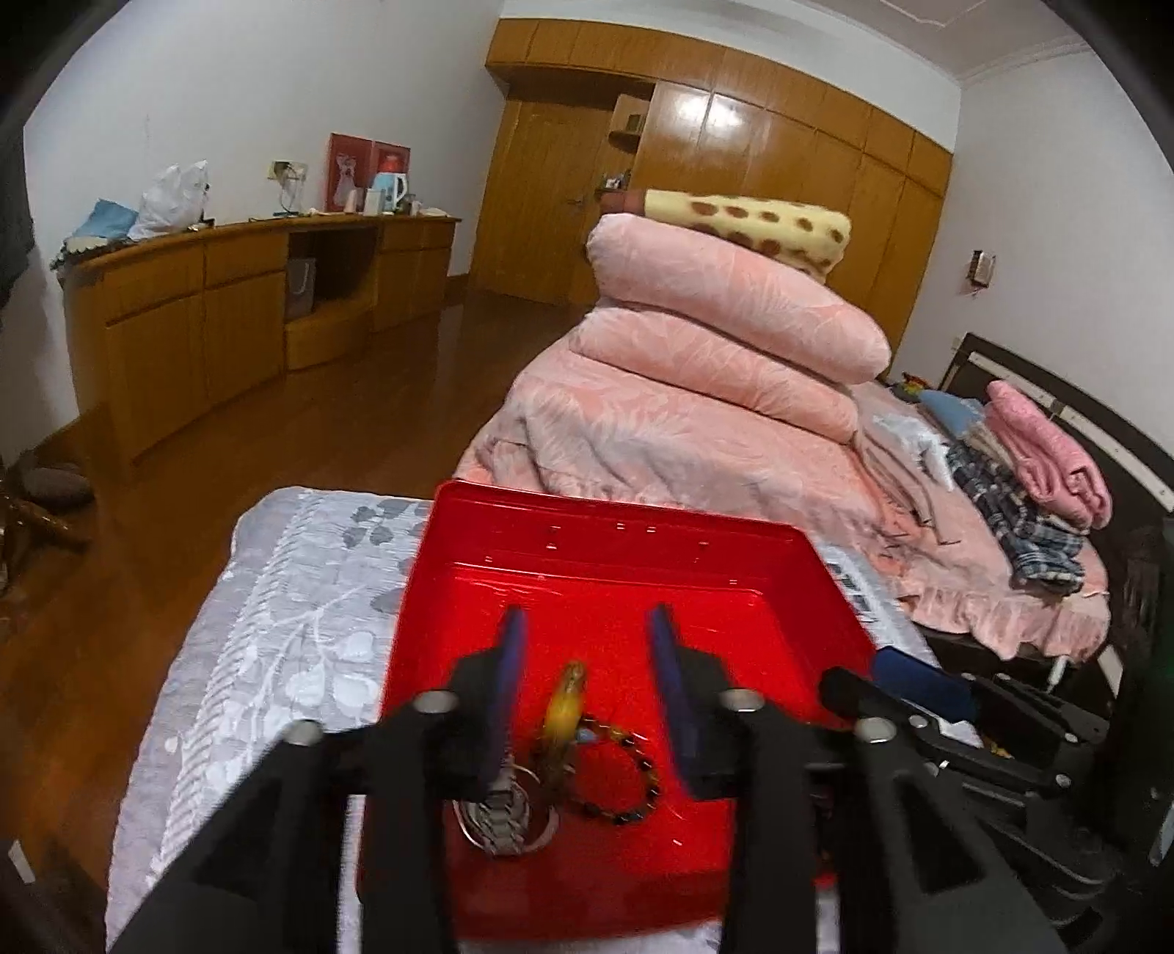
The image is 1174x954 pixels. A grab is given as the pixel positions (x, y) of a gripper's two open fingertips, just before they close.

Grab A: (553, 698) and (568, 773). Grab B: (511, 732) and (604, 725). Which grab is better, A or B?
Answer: B

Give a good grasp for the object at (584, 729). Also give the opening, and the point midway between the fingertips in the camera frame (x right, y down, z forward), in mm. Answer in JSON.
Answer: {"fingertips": [[520, 715], [599, 752]], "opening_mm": 43, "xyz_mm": [-13, 115, 200]}

